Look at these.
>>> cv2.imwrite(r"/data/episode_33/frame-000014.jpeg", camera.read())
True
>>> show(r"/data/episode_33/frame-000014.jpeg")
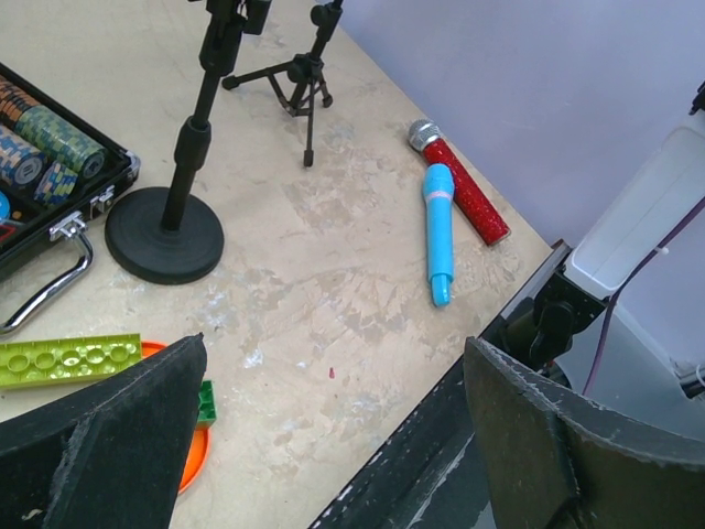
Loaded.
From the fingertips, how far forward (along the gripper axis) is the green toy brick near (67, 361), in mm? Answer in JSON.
{"answer_mm": 101}

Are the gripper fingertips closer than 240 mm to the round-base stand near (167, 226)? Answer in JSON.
{"answer": false}

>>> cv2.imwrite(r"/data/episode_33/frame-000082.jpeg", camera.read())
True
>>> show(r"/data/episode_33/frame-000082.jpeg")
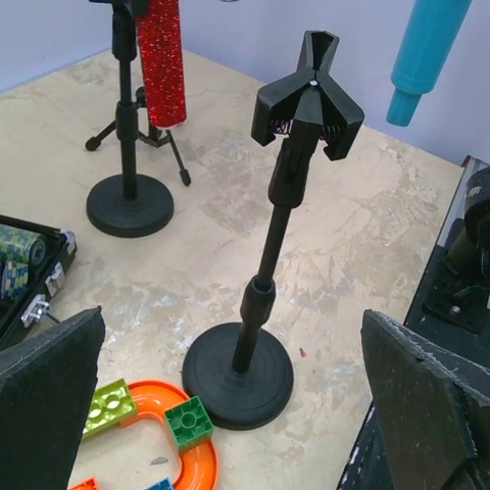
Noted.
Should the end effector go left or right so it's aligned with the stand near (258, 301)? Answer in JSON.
{"answer": "right"}

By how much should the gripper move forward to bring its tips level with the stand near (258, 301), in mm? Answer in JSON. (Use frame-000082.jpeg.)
{"answer_mm": 110}

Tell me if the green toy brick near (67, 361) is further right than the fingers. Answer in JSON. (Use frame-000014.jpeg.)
{"answer": false}

